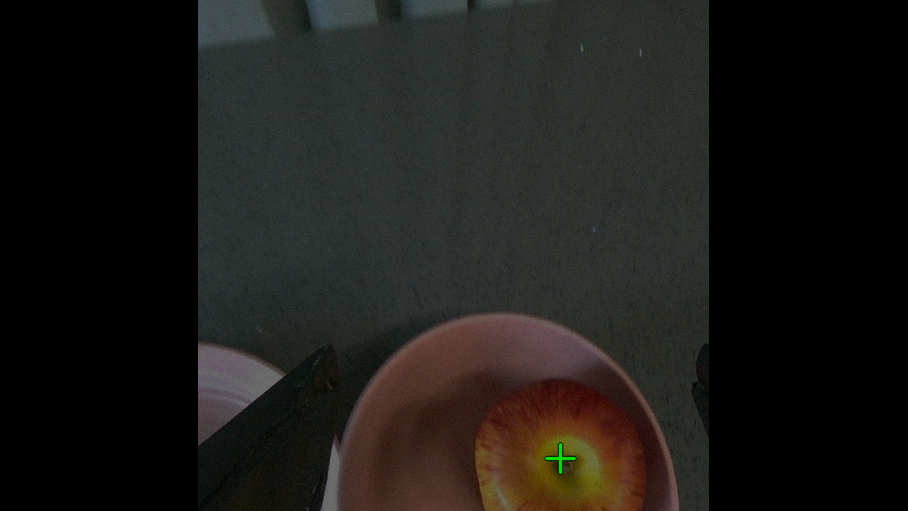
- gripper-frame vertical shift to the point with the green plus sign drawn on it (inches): down 3
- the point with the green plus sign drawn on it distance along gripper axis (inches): 1
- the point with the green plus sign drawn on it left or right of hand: right
